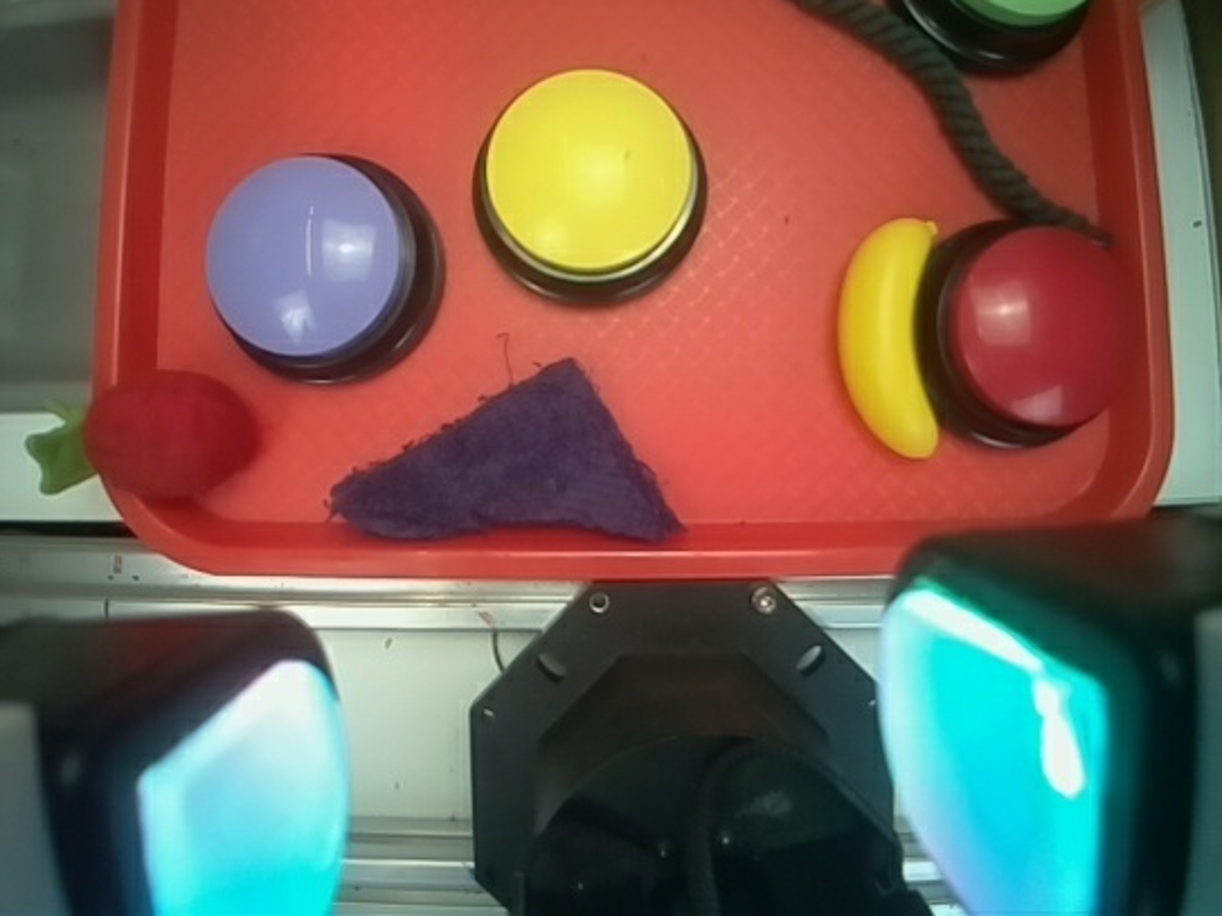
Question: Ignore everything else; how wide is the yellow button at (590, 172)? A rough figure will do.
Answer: About 0.07 m across.

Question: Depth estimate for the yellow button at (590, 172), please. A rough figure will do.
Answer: Maybe 0.25 m.

